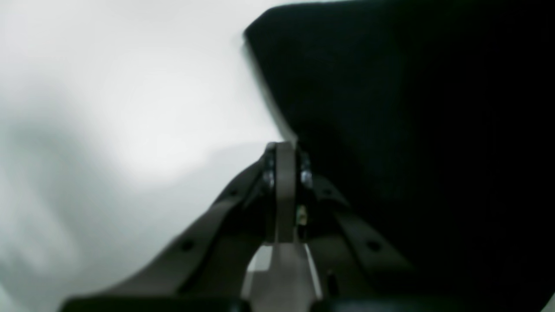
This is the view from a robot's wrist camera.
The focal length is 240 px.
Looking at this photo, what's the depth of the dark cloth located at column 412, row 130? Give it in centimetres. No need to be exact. ~14cm.
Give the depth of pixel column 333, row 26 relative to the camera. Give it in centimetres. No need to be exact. ~14cm.
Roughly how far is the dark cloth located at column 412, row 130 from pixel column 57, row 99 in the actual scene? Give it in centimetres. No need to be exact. ~19cm.
